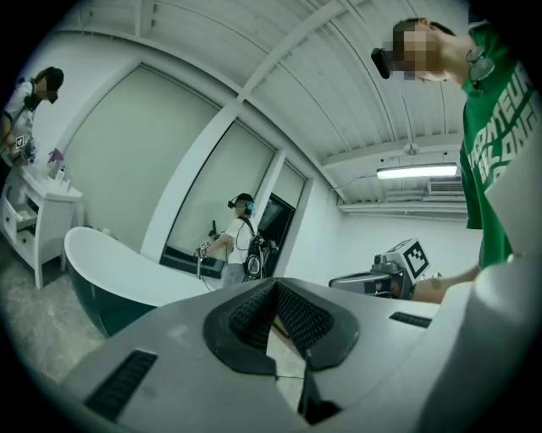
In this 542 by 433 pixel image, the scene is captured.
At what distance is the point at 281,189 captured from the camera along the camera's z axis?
210.0 cm

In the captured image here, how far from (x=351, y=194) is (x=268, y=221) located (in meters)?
2.099

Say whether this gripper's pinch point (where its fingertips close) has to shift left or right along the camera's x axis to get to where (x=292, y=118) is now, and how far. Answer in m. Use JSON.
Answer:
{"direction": "right", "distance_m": 0.276}

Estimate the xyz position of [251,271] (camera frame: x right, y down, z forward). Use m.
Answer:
(-0.192, 0.480, 1.060)

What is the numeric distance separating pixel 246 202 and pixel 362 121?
5.873 feet

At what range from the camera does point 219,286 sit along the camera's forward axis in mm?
1430

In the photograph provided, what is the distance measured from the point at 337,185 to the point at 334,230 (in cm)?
100.2

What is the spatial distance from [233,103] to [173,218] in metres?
1.593

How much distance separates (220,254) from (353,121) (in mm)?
2461

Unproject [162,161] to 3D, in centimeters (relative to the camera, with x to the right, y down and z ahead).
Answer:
(-120.8, -59.1, 108.4)

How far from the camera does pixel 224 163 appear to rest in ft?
5.025

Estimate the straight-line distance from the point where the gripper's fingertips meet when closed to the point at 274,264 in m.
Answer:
2.145

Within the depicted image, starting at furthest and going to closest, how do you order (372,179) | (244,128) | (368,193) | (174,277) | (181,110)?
(368,193) → (372,179) → (244,128) → (181,110) → (174,277)

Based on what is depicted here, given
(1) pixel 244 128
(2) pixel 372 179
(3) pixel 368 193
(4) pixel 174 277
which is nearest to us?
(4) pixel 174 277

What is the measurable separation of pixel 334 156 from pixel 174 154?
7.574 feet

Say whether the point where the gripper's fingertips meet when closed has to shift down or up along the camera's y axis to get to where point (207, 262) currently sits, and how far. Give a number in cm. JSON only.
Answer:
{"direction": "down", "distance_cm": 56.2}

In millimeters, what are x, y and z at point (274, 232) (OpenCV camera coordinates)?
(28, 272, 2146)

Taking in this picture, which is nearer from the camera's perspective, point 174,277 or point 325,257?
point 174,277

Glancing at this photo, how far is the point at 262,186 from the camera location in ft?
5.885

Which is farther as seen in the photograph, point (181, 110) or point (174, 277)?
point (181, 110)

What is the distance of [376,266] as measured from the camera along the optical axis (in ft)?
0.712

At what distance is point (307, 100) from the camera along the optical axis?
126.5 cm

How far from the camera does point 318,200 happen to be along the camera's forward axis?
2391 mm

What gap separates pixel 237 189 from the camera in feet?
5.422

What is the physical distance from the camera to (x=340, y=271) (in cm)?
253.8

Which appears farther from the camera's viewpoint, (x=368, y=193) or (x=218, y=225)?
(x=368, y=193)

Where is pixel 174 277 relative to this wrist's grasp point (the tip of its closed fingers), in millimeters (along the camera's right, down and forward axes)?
(-910, 517, 836)
